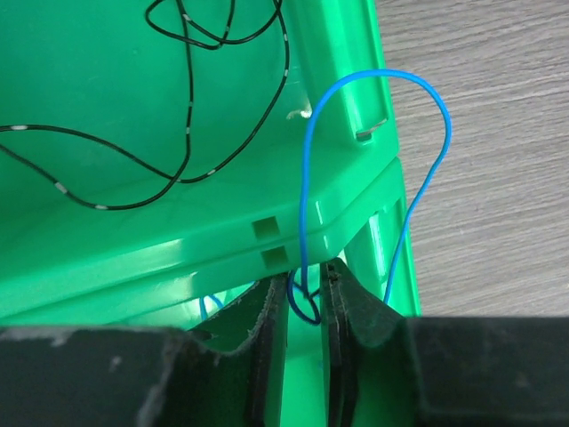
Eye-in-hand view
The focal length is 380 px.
The point at (119,120) lies at roughly 16.5 cm from the camera.
The point at (532,61) lies at roughly 17.2 cm from the camera.
The point at (193,74) lies at roughly 16.1 cm from the camera.
The point at (239,90) lies at roughly 16.5 cm from the camera.
